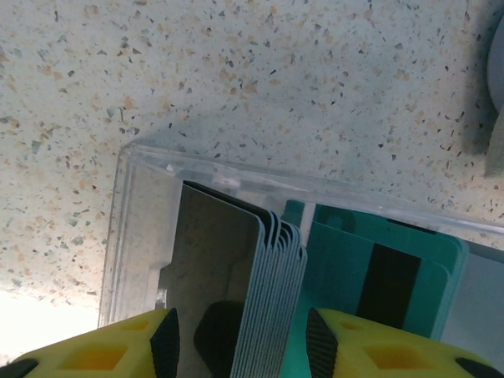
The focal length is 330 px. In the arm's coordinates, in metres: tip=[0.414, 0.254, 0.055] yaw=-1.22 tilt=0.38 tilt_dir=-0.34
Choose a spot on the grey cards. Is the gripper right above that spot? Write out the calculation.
Grey cards: pixel (245, 275)
Where the gripper would land: (243, 324)
Error right in the picture ~ -0.002 m
Error up in the picture ~ 0.020 m
Picture right, in the arm's axes = (cos(yaw), sin(yaw)) = (cos(-1.22), sin(-1.22)) = (0.344, -0.939)
Picture up, in the arm's axes = (-sin(yaw), cos(yaw)) = (0.939, 0.344)
Move = error right * picture right + error up * picture up = -0.002 * (0.344, -0.939) + 0.020 * (0.939, 0.344) = (0.018, 0.009) m
New position = tip + move = (0.414, 0.254) + (0.018, 0.009) = (0.432, 0.263) m
Distance to move = sqrt(0.018**2 + 0.009**2) = 0.02012 m
Lined up (within 0.02 m)? 0.02012 >= 0.02, so no
